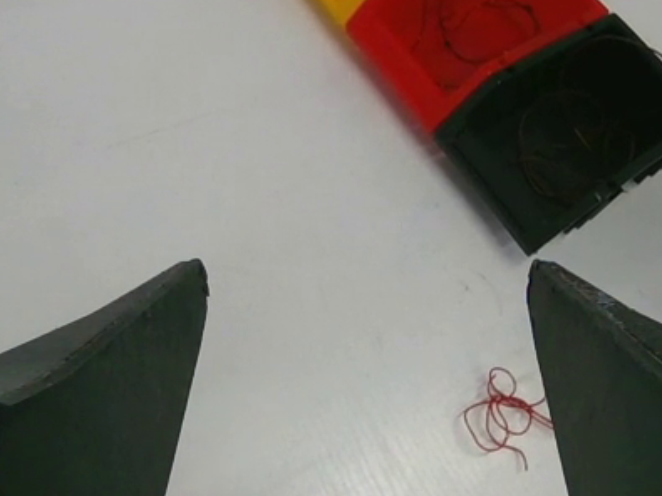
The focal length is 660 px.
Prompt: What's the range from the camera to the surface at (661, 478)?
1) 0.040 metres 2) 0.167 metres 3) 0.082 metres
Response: 3

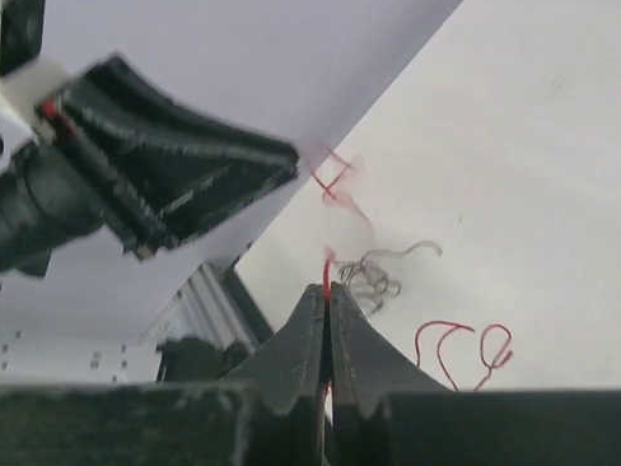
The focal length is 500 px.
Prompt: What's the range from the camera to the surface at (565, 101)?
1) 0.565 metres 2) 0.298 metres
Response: 1

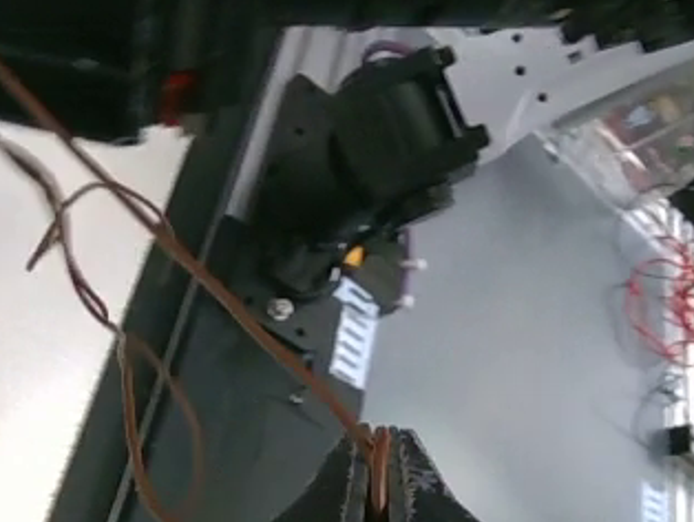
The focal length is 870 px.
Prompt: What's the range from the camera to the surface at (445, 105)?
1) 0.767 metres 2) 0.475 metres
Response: 2

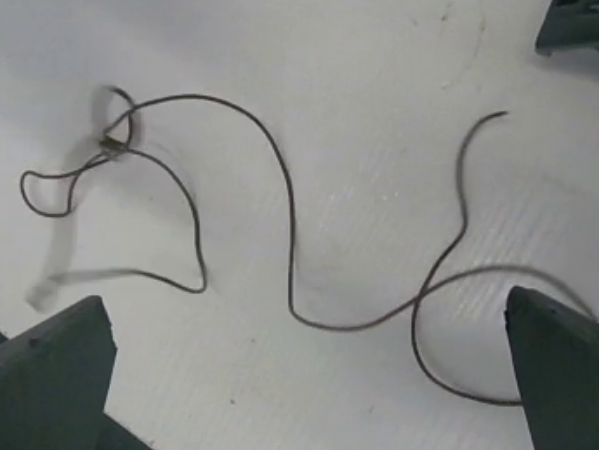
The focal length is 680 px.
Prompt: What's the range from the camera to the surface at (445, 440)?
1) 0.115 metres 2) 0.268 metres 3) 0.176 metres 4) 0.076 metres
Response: 2

